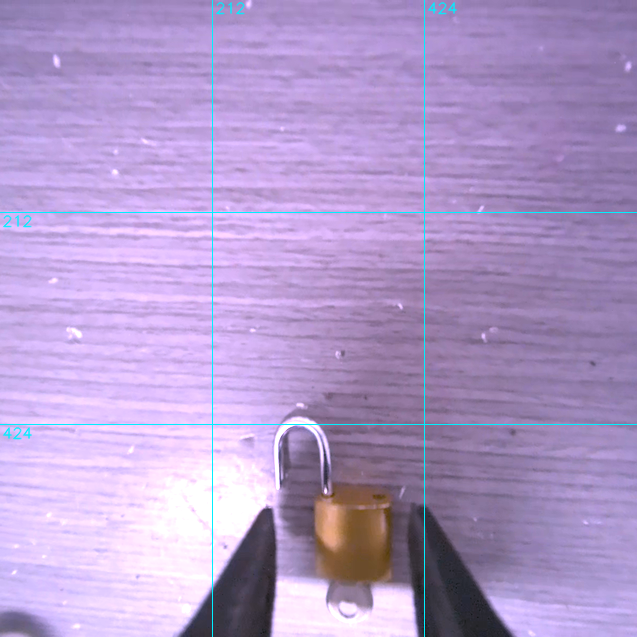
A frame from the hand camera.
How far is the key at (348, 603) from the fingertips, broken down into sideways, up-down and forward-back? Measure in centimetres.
0.2 cm to the right / 2.5 cm down / 0.5 cm back

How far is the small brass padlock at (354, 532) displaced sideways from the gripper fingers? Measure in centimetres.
0.3 cm to the right

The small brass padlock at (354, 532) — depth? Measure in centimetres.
9.1 cm

